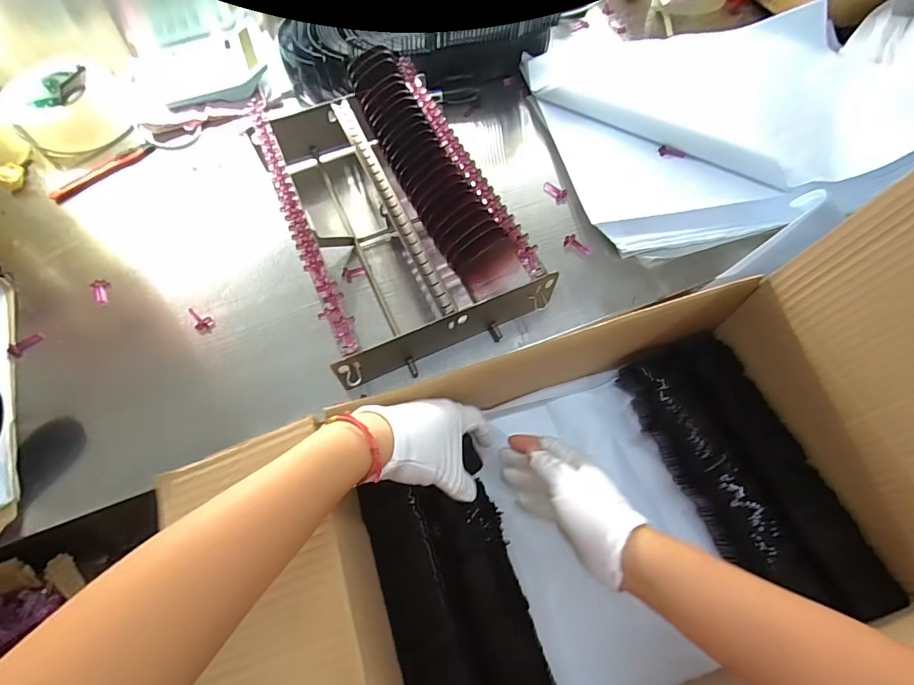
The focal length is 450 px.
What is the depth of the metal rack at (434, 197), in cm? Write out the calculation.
Endpoints: (373, 49), (354, 389)
True size ~ 33.7 cm
Size in pixels = sqrt((373 - 354)**2 + (389 - 49)**2) = 341 px
Depth = focal length * true size / size in pixels = 450 * 33.7 / 341 = 44.5 cm
